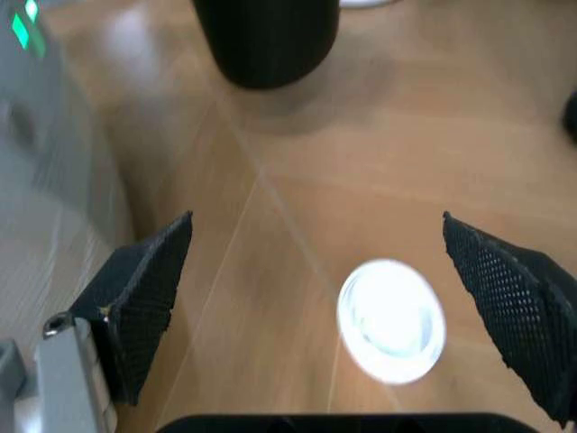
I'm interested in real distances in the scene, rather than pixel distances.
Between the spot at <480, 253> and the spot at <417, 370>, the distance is 201 mm.
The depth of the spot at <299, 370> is 272 mm.
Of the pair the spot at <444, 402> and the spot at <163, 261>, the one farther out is the spot at <444, 402>.
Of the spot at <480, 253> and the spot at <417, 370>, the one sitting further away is the spot at <417, 370>.
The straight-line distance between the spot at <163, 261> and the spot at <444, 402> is 259 mm.
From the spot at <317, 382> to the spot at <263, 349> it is 57 mm.
